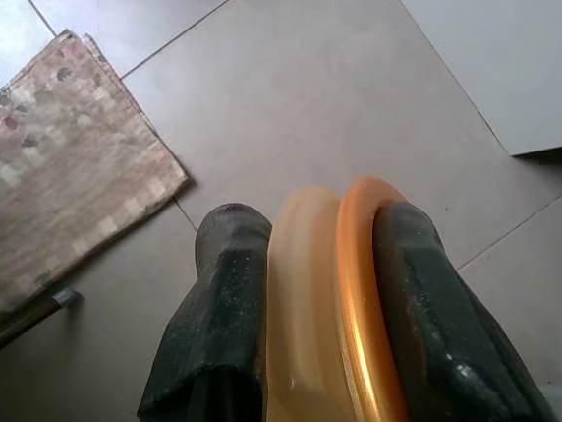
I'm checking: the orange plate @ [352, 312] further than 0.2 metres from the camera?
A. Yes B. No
B
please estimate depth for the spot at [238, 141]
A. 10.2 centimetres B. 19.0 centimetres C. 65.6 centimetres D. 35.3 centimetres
C
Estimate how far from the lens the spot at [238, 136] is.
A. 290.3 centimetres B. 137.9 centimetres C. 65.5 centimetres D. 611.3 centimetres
C
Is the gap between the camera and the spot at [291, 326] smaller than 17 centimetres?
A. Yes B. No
A
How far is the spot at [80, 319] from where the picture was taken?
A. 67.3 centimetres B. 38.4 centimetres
A
